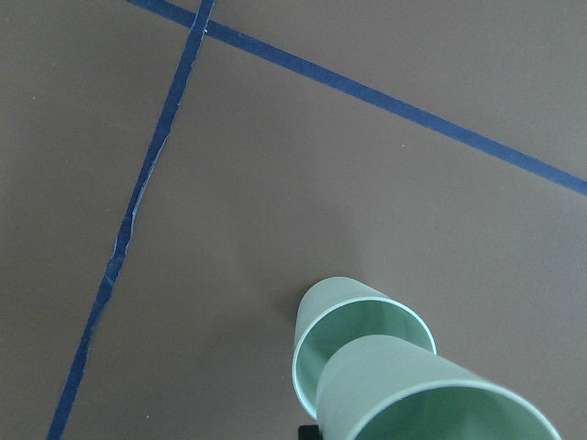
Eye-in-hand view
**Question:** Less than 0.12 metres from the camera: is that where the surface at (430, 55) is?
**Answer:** no

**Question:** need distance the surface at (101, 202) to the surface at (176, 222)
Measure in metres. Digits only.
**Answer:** 0.050

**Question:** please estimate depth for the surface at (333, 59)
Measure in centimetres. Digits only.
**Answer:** 28.2

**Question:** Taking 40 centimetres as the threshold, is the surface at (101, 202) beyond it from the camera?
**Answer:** no

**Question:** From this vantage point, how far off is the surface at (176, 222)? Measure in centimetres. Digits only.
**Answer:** 28.7

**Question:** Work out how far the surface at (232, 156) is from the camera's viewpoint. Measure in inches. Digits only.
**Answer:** 11.2

